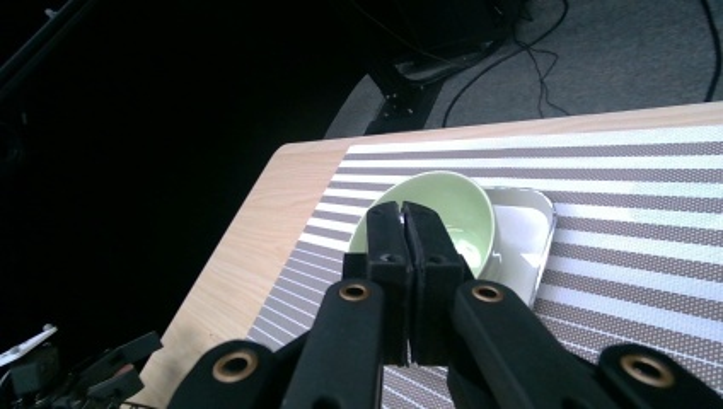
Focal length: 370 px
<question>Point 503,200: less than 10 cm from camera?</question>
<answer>no</answer>
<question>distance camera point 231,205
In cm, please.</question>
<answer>124.1</answer>
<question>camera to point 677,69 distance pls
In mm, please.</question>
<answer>1030</answer>
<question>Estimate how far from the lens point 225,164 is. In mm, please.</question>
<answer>1219</answer>
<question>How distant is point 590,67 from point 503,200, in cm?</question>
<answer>118.5</answer>
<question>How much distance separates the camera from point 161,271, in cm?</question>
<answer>109.0</answer>
